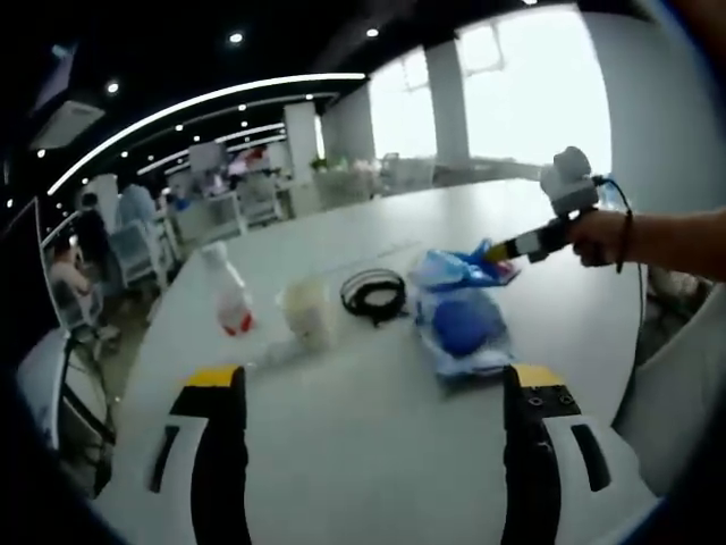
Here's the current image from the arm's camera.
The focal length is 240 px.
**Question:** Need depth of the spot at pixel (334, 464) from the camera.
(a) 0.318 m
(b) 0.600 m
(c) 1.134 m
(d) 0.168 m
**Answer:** (d)

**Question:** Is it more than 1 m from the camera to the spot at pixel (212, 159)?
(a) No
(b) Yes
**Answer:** (b)

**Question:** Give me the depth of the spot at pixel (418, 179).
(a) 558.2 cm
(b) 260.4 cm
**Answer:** (b)

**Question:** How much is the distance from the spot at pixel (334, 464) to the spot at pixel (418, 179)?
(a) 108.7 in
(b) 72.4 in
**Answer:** (a)

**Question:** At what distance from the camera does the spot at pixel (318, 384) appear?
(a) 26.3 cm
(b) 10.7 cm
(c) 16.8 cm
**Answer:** (a)

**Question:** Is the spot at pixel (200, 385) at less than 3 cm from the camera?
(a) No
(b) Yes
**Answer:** (a)

